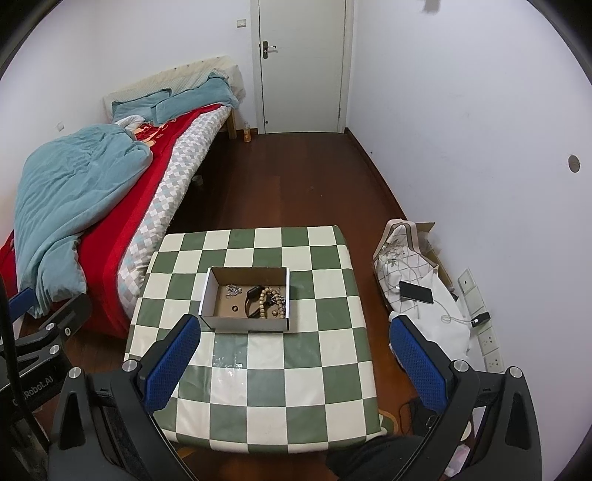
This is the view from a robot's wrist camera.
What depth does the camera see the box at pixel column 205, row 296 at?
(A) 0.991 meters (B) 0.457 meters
B
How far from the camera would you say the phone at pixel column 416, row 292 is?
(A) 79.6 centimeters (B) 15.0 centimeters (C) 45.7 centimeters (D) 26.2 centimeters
A
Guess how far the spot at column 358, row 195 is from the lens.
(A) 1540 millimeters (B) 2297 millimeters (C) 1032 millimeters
A
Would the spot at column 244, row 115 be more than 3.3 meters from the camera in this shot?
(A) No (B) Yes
A
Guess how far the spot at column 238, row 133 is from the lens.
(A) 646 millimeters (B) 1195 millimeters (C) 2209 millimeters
C
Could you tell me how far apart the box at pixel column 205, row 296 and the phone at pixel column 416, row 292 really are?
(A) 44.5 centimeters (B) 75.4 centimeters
B
